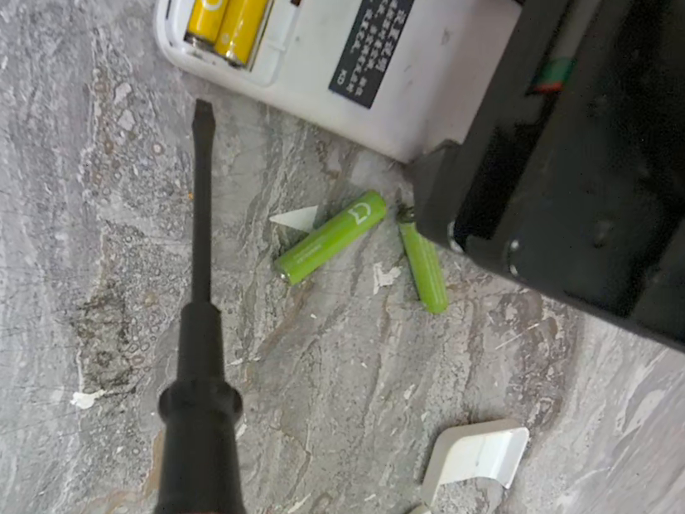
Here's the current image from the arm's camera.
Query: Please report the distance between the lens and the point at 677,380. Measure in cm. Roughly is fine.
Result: Looks like 40 cm.
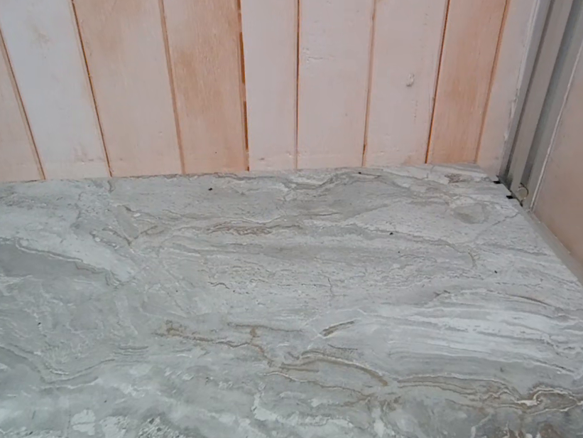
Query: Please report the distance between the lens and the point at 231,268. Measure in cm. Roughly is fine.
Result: Looks like 34 cm.
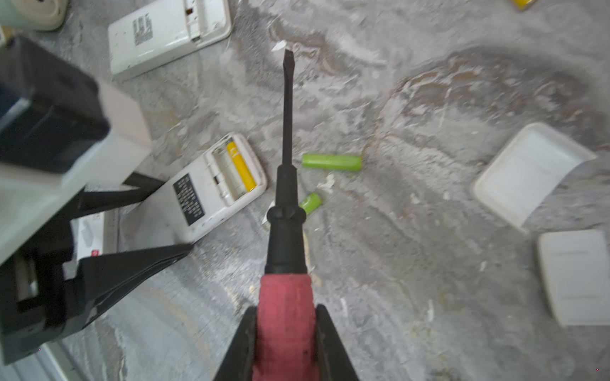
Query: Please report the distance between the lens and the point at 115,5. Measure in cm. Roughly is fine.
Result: Looks like 24 cm.
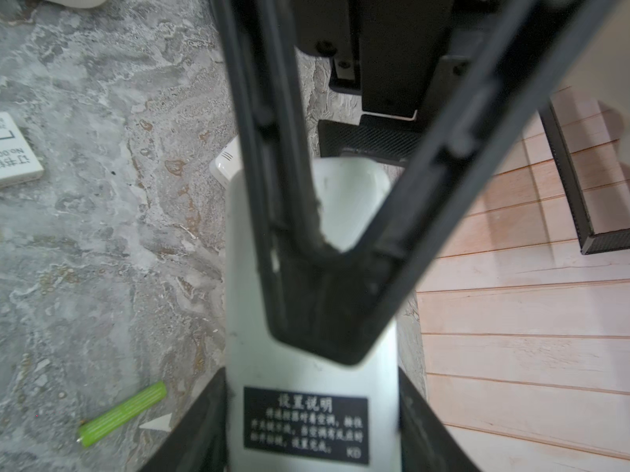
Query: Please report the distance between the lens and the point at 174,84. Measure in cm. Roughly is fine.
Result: Looks like 22 cm.
